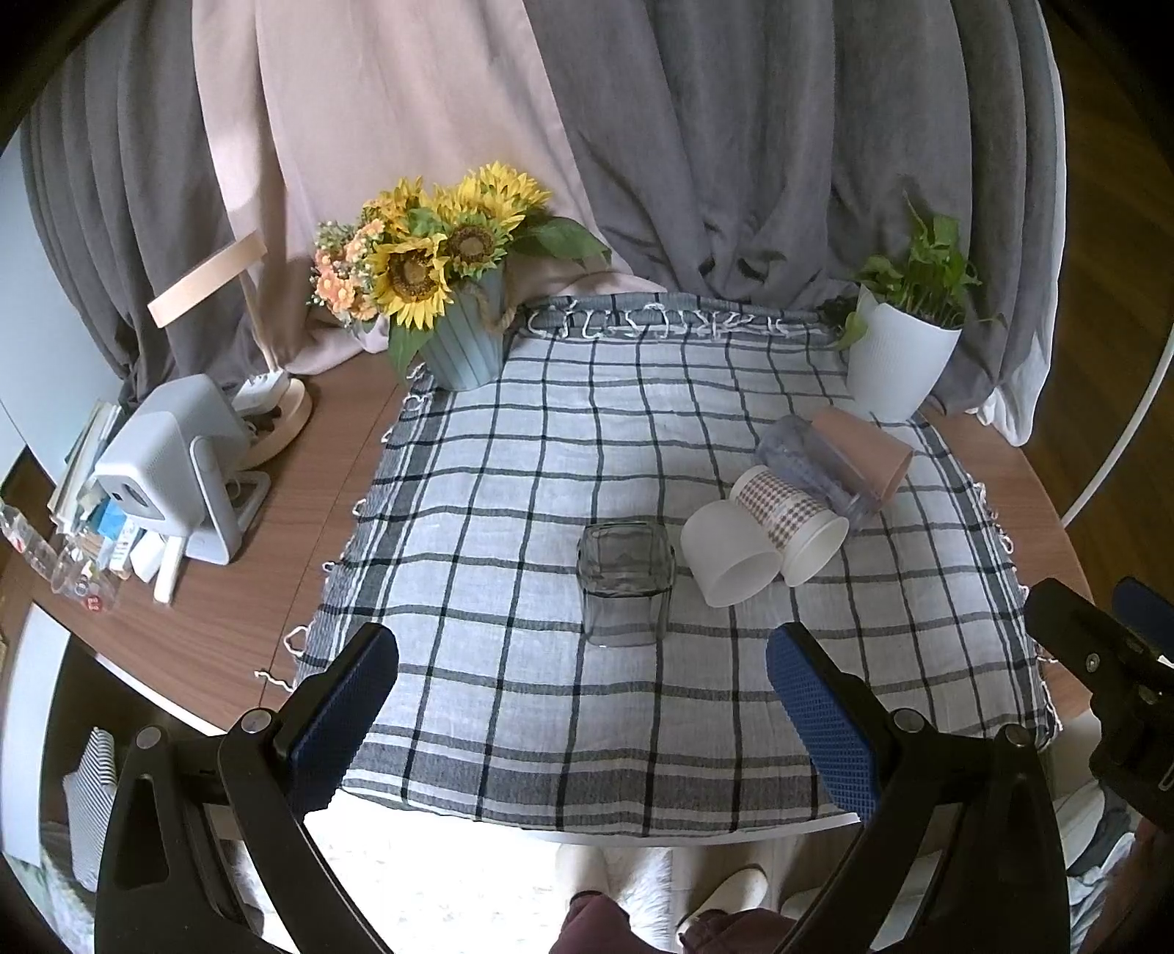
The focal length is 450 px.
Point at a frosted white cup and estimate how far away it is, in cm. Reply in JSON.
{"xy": [731, 558], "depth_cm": 30.2}
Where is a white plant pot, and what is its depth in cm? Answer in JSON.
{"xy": [899, 362], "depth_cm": 40.7}
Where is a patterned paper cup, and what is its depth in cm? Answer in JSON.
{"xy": [805, 531], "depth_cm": 30.9}
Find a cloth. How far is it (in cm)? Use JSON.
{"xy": [511, 720], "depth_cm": 29.6}
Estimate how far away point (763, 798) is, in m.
0.24
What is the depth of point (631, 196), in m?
0.50
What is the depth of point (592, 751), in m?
0.28
